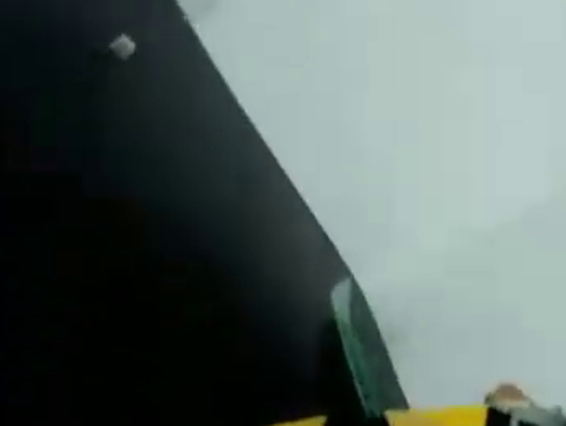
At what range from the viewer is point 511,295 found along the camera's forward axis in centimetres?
60.9

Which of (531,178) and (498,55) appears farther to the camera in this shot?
(531,178)

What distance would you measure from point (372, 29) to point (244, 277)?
43.3 cm

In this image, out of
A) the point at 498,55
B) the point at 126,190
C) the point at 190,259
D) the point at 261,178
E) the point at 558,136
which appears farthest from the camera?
the point at 558,136

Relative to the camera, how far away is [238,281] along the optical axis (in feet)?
0.715

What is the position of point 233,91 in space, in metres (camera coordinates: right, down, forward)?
(-0.083, -0.189, 0.509)

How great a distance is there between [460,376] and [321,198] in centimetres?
46.4

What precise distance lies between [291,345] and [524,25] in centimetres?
64.9

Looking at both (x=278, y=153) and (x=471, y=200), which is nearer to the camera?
(x=278, y=153)

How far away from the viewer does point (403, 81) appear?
1.690 feet

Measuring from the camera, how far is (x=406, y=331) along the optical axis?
2.306 ft

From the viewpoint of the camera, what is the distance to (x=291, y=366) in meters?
0.222

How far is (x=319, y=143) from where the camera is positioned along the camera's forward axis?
0.577 metres

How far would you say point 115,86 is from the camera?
0.580 ft

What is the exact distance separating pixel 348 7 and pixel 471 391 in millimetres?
733

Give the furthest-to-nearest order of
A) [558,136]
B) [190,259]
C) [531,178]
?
[531,178] > [558,136] > [190,259]

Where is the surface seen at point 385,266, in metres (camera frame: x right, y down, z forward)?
(0.243, 0.126, 0.774)

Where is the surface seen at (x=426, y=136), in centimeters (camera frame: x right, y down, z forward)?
(25.7, -14.7, 57.9)

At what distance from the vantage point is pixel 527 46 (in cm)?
46.2

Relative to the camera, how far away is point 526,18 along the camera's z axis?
430 mm

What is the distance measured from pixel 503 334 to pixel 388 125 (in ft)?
1.615

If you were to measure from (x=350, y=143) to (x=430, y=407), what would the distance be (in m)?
0.543

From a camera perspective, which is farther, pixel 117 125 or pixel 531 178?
pixel 531 178
